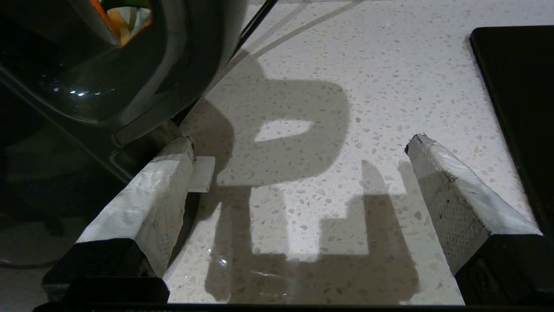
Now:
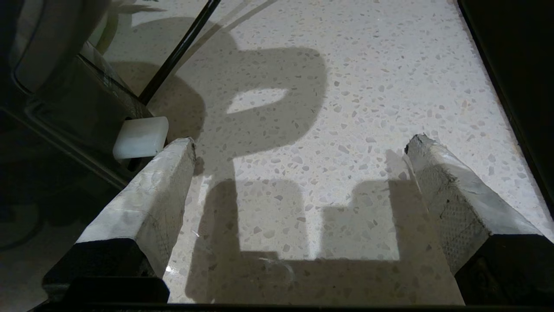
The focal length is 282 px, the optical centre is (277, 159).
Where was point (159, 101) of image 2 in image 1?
[189, 123]
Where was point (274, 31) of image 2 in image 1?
[299, 62]
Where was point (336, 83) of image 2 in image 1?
[357, 119]
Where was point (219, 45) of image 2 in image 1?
[247, 72]
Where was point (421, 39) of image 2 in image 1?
[437, 82]
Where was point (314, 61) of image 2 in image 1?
[337, 96]
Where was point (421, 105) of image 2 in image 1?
hidden
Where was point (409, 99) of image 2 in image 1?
hidden
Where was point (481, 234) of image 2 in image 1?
on the gripper
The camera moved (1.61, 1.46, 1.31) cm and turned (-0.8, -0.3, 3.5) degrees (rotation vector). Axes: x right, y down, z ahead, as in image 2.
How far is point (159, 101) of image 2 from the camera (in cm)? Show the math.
Same point in image 1: (189, 123)
Lens distortion: small
With the camera's turn undone = (189, 123) rotated by (0.8, 0.3, -3.5) degrees = (188, 124)
Parallax in x = 188 - 159 = 29 px
Pixels from centre = 188 - 277 = -89 px
Depth = (focal length * move right - pixels from centre * move ahead) / parallax = (282 * 1.61 - (-89) * 1.31) / 29 = (454.02 - (-116.59)) / 29 = 570.61 / 29 = 19.7 cm
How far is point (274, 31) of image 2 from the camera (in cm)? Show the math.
Same point in image 1: (299, 62)
Lens distortion: small
With the camera's turn undone = (299, 62) rotated by (0.8, 0.3, -3.5) degrees = (294, 56)
Parallax in y = 56 - 31 = 25 px
Pixels from centre = 56 - 159 = -103 px
Depth = (focal length * move down - pixels from centre * move ahead) / parallax = (282 * 1.46 - (-103) * 1.31) / 25 = (411.72 - (-134.93)) / 25 = 546.65 / 25 = 21.9 cm
